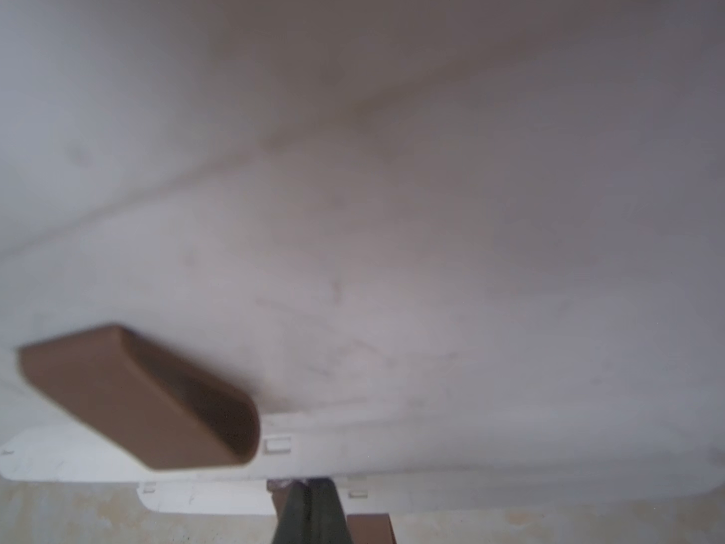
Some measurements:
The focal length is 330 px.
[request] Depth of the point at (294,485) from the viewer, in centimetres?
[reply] 9 cm
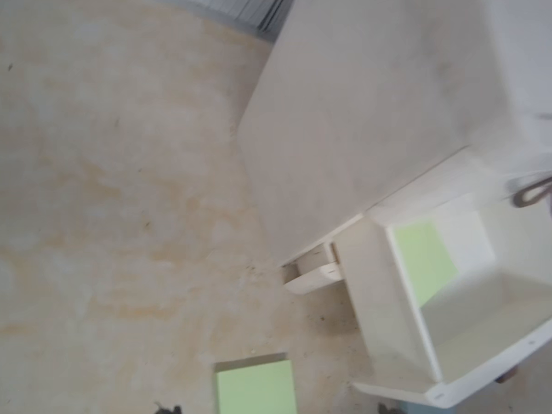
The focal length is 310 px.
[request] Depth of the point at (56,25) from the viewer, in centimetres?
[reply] 35 cm
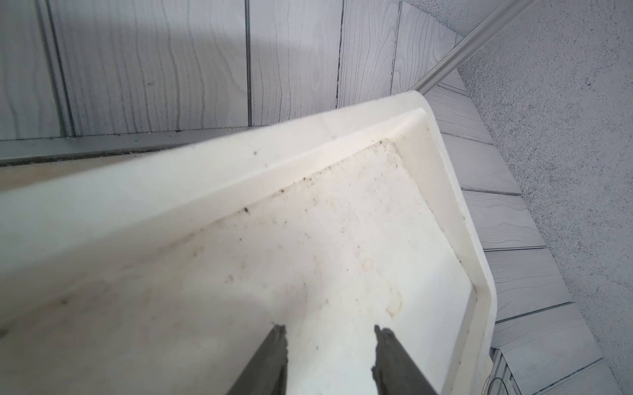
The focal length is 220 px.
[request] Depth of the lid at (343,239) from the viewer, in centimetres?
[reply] 13 cm
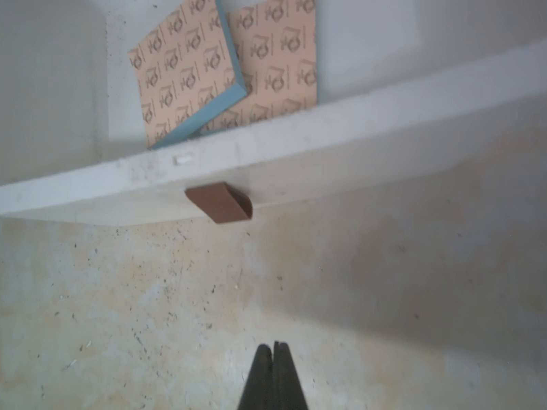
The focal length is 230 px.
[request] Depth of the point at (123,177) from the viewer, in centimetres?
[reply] 9 cm
